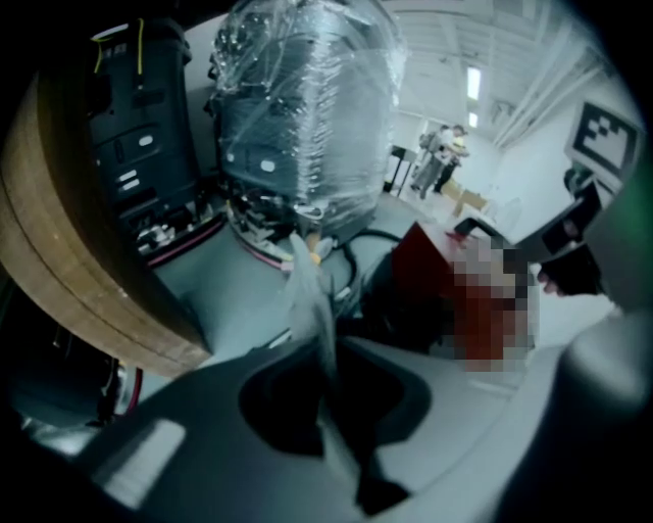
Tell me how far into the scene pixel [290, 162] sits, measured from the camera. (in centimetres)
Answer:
37.9 cm
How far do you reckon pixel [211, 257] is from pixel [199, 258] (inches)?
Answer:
2.4 in
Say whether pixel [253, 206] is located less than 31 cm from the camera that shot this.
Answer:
No
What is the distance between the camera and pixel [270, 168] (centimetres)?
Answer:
40.5 cm
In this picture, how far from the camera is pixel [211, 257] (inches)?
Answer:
23.2 in
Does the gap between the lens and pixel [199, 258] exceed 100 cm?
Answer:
No
